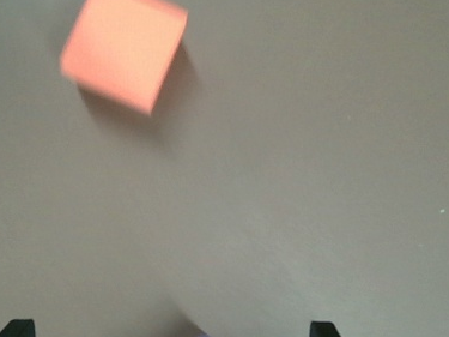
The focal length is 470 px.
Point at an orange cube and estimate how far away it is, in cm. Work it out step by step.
Pixel: (127, 34)
Opposite edges: (76, 22), (170, 61)
Size in pixels = √((170 - 76)² + (61 - 22)²) = 102 px
True size ≈ 6.0 cm
Depth = focal length · true size / size in pixels = 470 · 6.0 / 102 = 27.6 cm
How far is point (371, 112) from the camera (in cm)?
36.4
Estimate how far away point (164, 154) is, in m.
0.349
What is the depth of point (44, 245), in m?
0.344
